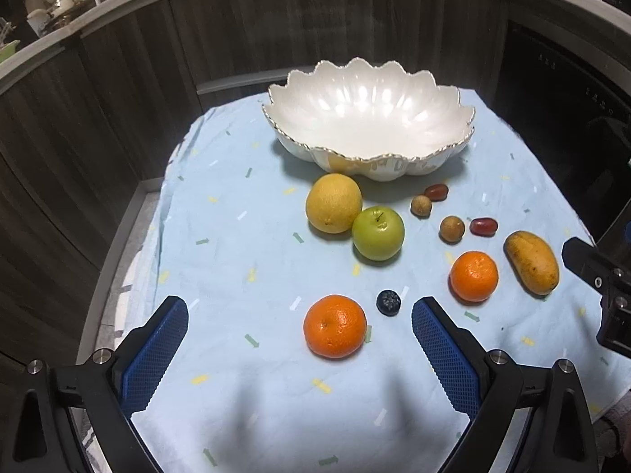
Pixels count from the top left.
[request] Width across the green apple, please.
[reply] About 1.8 in.
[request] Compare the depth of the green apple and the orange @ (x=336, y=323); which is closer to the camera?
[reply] The orange.
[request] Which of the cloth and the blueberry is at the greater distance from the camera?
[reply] The blueberry.
